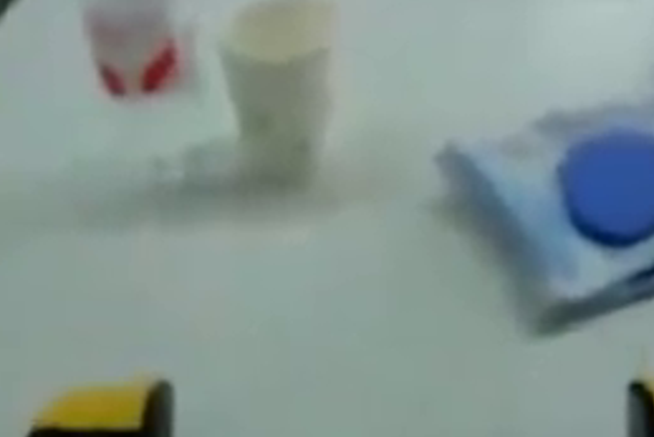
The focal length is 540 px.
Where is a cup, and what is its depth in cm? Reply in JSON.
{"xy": [279, 39], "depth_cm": 26.6}
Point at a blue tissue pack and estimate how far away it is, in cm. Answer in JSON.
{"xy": [614, 203], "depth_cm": 27.2}
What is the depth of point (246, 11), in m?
0.28
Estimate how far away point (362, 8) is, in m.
0.47
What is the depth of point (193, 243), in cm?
25.6
